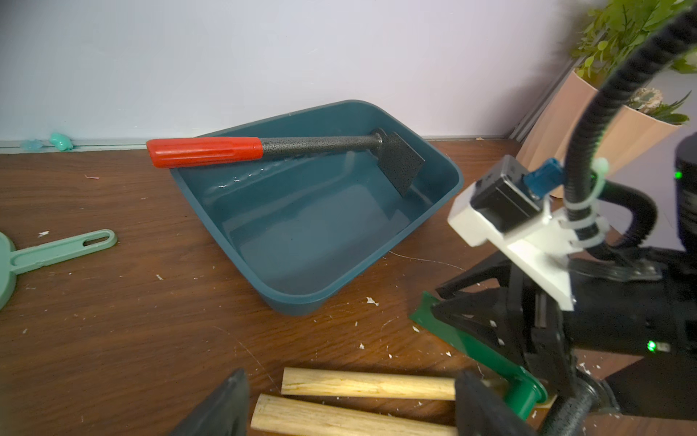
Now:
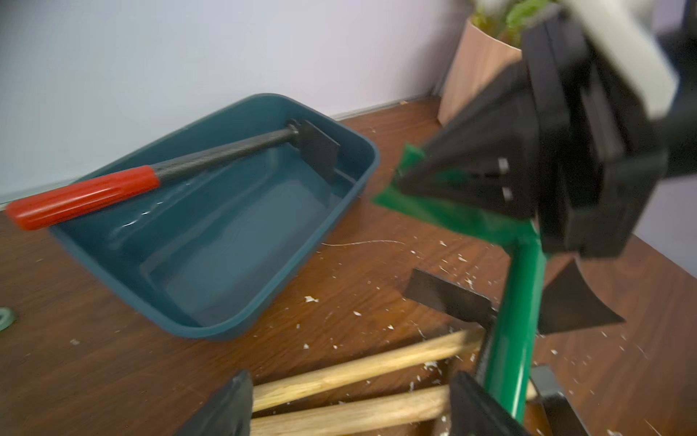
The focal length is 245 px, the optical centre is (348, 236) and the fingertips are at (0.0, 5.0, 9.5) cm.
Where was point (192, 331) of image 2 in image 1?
[275, 294]
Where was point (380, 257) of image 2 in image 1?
[444, 279]
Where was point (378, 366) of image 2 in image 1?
[436, 388]
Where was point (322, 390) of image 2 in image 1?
[375, 395]
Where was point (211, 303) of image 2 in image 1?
[283, 276]
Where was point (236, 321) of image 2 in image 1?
[313, 299]
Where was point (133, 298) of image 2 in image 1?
[229, 247]
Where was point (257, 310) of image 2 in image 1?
[328, 296]
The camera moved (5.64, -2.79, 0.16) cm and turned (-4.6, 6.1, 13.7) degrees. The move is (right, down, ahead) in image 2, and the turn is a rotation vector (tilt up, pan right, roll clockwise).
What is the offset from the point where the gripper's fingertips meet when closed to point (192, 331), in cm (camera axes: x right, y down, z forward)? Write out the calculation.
In image 1: (275, 294)
Lens distortion: small
Without the rotation = (275, 294) rotated by (4.6, -6.1, -13.7) degrees = (261, 294)
Parallax in x = 261 - 192 = 69 px
Pixels from centre = 261 - 348 = -87 px
Depth = (focal length · move right - pixels from centre · move ahead) / parallax = (245 · 5.64 - (-87) · 0.16) / 69 = (1381.8 - (-13.92)) / 69 = 1395.72 / 69 = 20.2 cm
Right of the camera ≈ -12.9 cm
Down from the camera ≈ 7.2 cm
Offset = (right, down, depth) - fingertips = (-12.9, 7.2, 20.2) - (0.0, 5.0, 9.5) = (-12.9, 2.2, 10.7) cm
Would the fingertips close on that exact spot? no
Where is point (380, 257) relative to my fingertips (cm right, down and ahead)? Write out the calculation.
In image 1: (444, 279)
Lens distortion: small
Without the rotation = (444, 279) rotated by (4.6, -6.1, -13.7) degrees = (419, 238)
Parallax in x = 419 - 380 = 39 px
Pixels from centre = 419 - 348 = 71 px
Depth = (focal length · move right - pixels from centre · move ahead) / parallax = (245 · 5.64 - 71 · 0.16) / 39 = (1381.8 - 11.36) / 39 = 1370.44 / 39 = 35.1 cm
Right of the camera ≈ 4.6 cm
Down from the camera ≈ 2.7 cm
Offset = (right, down, depth) - fingertips = (4.6, 2.7, 35.1) - (0.0, 5.0, 9.5) = (4.6, -2.3, 25.6) cm
Would the fingertips close on that exact spot? no
